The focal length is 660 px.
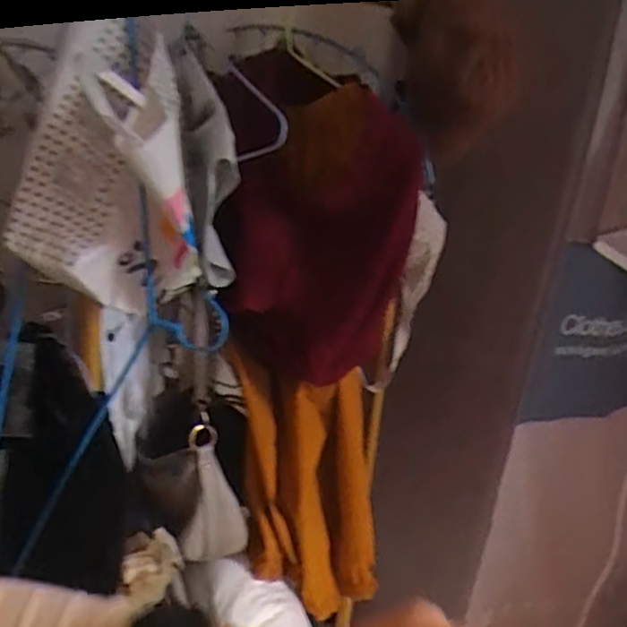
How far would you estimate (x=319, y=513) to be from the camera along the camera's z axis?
1.027 meters

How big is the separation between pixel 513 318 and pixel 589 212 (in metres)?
0.198

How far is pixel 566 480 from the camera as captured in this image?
1.245 meters

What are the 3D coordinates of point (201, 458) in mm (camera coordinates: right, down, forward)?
(-153, 198, 909)

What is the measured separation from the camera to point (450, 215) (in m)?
1.016

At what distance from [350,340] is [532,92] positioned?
438 millimetres

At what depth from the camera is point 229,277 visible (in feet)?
2.876

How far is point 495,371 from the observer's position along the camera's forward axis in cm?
110.2

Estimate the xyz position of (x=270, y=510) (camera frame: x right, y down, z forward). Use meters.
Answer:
(-0.065, 0.293, 0.987)

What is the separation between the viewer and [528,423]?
1.114 meters

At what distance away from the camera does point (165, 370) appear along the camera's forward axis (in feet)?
3.434

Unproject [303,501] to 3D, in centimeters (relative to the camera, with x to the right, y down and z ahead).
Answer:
(-1.6, 28.5, 100.7)

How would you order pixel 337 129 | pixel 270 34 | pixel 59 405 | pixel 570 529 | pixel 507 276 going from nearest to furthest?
pixel 59 405 < pixel 337 129 < pixel 507 276 < pixel 270 34 < pixel 570 529

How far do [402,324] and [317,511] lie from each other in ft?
1.055

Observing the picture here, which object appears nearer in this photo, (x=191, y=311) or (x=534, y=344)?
(x=191, y=311)

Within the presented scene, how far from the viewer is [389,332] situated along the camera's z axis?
1.066 m

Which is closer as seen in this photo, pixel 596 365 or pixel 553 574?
pixel 596 365

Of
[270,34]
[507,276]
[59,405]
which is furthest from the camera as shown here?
[270,34]

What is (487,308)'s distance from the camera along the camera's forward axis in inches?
42.90

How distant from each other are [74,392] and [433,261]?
21.23 inches

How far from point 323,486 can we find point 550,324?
0.438 metres

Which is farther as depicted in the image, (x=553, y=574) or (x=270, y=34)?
(x=553, y=574)

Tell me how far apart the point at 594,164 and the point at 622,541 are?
33.79 inches
